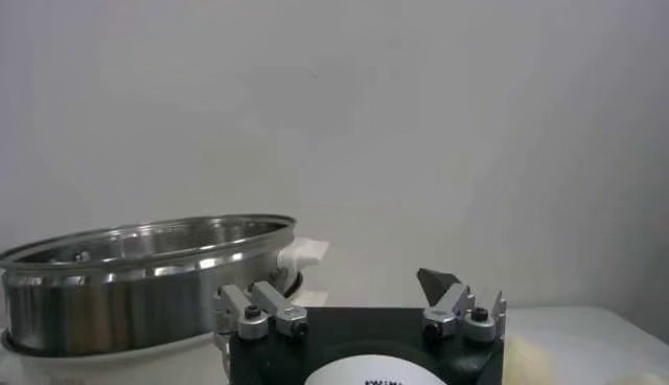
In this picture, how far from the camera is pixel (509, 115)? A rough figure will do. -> roughly 23 inches
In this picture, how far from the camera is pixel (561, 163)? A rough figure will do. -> roughly 24 inches
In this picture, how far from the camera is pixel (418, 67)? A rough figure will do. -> roughly 22 inches
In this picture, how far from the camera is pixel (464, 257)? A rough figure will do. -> roughly 26 inches
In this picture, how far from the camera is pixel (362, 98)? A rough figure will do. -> roughly 23 inches
